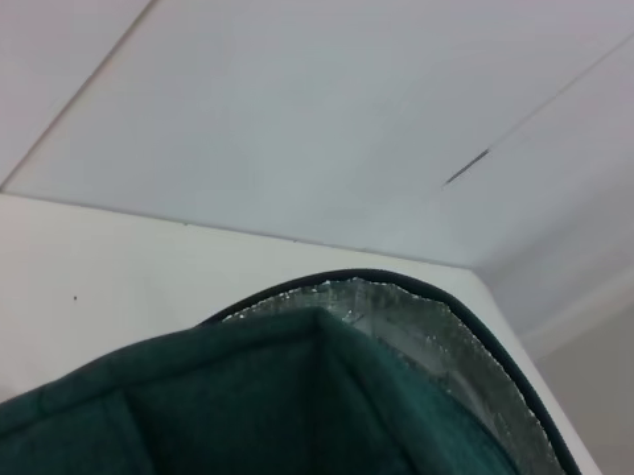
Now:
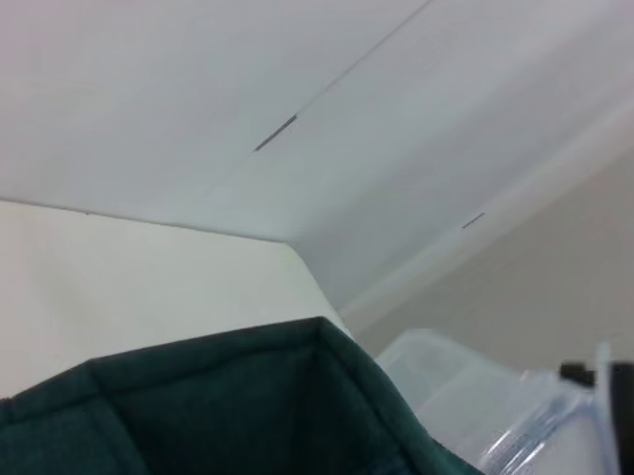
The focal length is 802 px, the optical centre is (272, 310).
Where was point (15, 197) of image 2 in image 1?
[238, 227]
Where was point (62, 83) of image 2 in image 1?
[287, 133]
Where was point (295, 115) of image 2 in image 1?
[486, 151]
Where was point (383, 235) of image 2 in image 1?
[568, 262]
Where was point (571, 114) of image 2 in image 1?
out of view
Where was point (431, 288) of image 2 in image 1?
[618, 317]
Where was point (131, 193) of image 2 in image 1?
[332, 223]
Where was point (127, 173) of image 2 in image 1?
[331, 206]
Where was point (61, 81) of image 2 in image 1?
[287, 131]
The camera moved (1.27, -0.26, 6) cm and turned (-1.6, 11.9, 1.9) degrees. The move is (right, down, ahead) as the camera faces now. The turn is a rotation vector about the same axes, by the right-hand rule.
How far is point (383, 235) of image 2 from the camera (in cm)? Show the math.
Same point in image 1: (568, 262)
Lens distortion: small
Without the rotation = (568, 262) rotated by (1.6, -11.9, -1.9) degrees = (388, 236)
Disparity in x = 388 - 383 = 5 px, too small to triangulate
Depth by eye: about 101.0 cm
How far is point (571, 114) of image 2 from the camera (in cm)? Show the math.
Same point in image 1: out of view, so can't triangulate
Depth by eye: about 97.1 cm
